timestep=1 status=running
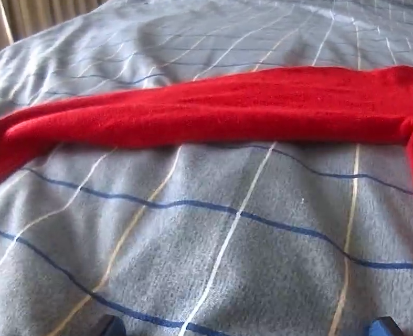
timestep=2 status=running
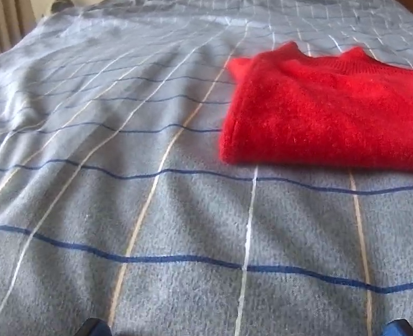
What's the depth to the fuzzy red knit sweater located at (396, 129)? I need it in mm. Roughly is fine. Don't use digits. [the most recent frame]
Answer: one hundred fifty-four millimetres
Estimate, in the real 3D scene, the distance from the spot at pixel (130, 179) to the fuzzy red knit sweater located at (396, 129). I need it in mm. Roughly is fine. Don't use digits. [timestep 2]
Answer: one hundred forty-three millimetres
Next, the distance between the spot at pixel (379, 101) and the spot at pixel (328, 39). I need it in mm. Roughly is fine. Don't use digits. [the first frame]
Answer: two hundred twenty-six millimetres
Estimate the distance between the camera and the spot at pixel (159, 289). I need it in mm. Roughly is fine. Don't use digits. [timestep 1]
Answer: one hundred eleven millimetres
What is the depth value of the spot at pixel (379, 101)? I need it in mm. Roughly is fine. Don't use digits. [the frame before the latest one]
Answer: two hundred twenty millimetres
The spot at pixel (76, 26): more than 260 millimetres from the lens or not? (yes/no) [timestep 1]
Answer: yes
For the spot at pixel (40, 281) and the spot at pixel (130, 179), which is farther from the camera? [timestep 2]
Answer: the spot at pixel (130, 179)
